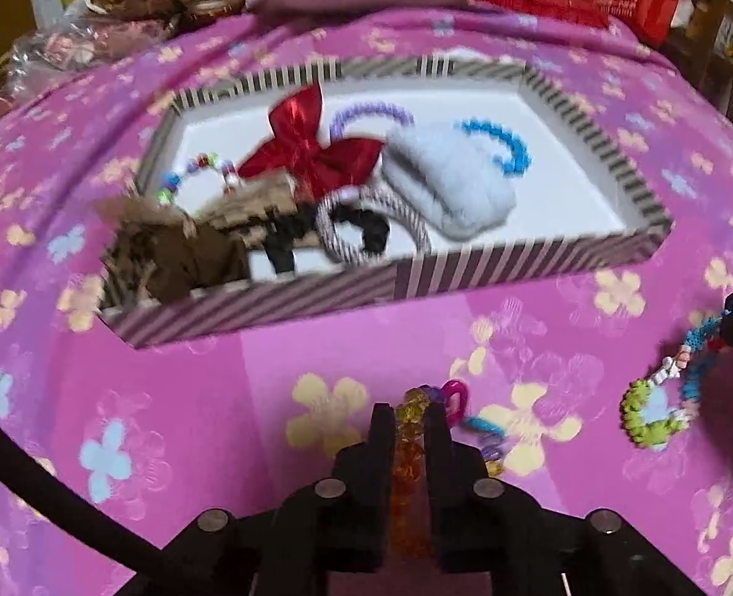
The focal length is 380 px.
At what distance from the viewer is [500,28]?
443 millimetres

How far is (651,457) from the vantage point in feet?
0.46

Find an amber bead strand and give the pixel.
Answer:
[410, 459]

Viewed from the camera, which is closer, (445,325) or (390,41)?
(445,325)

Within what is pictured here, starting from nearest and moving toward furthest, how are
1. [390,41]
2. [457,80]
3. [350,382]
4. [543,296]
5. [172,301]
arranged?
[172,301]
[350,382]
[543,296]
[457,80]
[390,41]

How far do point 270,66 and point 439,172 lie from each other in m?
0.30

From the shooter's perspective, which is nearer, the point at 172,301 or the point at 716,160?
the point at 172,301

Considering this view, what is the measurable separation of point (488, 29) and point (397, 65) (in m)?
0.29

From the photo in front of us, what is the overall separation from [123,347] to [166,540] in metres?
0.11

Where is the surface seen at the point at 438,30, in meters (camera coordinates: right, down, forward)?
(0.090, -0.387, 0.442)

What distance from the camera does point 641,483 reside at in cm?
13.4

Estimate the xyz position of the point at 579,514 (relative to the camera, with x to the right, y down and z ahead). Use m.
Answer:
(0.094, 0.098, 0.131)

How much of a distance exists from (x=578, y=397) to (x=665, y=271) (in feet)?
0.44

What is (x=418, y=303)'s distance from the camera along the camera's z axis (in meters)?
0.19

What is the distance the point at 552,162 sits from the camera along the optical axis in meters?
0.26

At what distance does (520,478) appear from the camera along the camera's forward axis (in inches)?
5.65

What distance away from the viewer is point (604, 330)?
183mm

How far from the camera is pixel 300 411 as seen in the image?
165 mm
